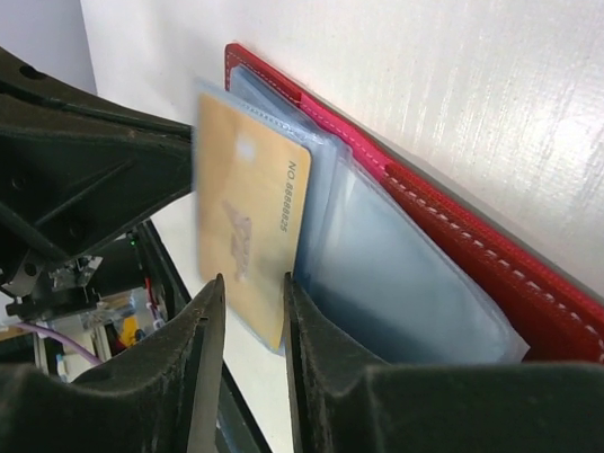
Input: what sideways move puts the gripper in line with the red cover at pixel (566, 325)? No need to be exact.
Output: Approximately 5 centimeters right.
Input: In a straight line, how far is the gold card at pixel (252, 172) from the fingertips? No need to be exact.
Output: Looks like 4 centimeters.
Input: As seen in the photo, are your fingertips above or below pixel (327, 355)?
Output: In the photo, the fingertips are above pixel (327, 355).
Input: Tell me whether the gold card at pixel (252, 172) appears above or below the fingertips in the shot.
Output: In the shot, the gold card at pixel (252, 172) is above the fingertips.
